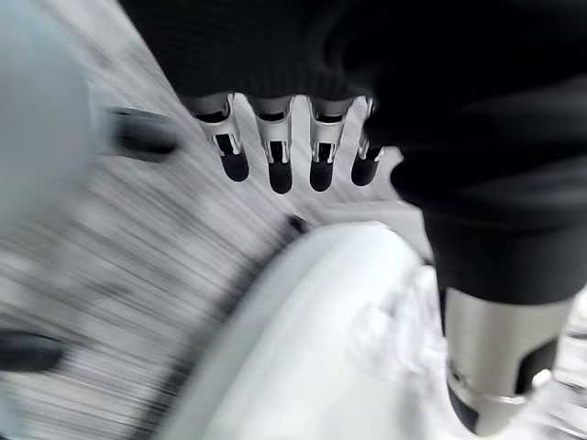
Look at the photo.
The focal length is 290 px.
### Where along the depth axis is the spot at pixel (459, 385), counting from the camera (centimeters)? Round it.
9 cm.

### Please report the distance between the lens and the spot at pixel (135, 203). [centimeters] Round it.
54 cm.

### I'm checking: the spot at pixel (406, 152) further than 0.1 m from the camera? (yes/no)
No.

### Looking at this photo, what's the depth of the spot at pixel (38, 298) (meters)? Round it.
0.49 m.

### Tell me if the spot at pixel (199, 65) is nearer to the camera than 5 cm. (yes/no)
No.

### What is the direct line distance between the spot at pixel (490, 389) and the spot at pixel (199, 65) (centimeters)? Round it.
12 cm.

